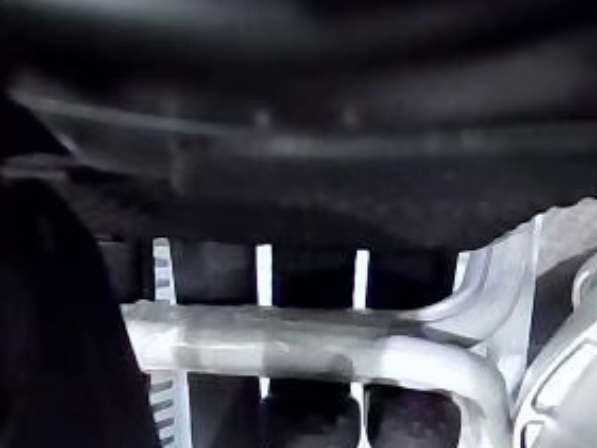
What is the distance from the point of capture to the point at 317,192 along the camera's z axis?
0.06 meters

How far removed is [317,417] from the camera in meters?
0.11

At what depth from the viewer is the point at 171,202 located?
0.07 metres

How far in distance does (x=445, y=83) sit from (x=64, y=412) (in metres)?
0.04

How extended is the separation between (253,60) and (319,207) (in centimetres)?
2.0

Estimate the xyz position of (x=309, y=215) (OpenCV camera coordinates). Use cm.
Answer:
(0.1, -0.1, 6.8)

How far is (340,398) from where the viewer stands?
0.12 metres

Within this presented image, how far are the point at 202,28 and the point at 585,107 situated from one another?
0.100 feet

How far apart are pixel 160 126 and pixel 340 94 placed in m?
0.01

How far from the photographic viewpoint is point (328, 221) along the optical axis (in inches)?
2.73

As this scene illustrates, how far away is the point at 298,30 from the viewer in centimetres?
4.7

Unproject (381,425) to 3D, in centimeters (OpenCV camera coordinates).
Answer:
(1.5, 3.8, 11.6)

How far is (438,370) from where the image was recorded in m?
0.09

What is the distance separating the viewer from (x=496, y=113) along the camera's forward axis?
5.3 centimetres

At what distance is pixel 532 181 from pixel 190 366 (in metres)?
0.06

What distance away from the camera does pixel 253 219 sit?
0.07m

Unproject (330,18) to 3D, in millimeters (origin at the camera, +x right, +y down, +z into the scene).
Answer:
(2, -14, 47)

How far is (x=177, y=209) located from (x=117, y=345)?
1.5cm
